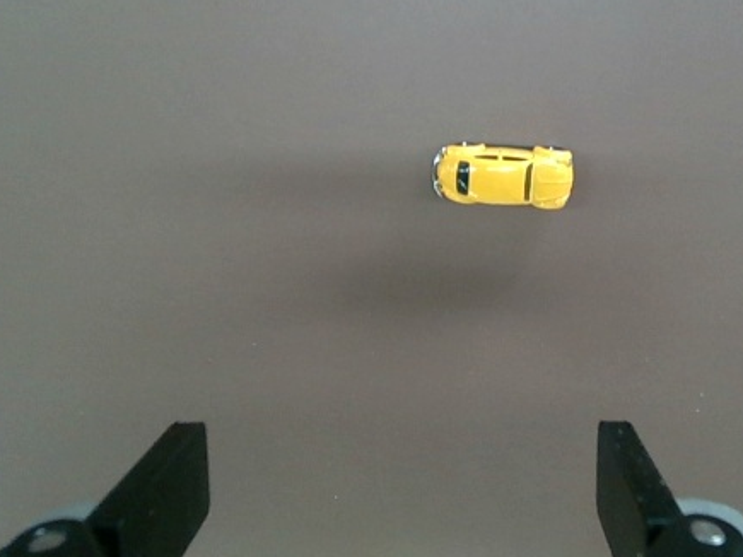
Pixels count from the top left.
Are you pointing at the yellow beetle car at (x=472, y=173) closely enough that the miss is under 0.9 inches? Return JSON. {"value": false}
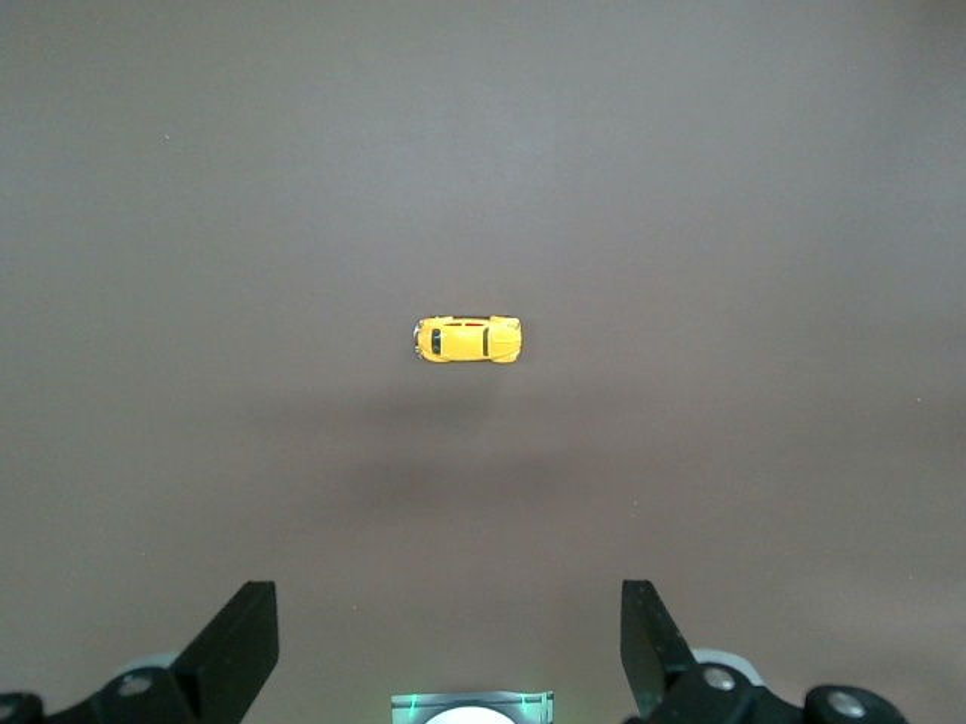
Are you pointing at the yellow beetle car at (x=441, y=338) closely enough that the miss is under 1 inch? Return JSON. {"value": false}
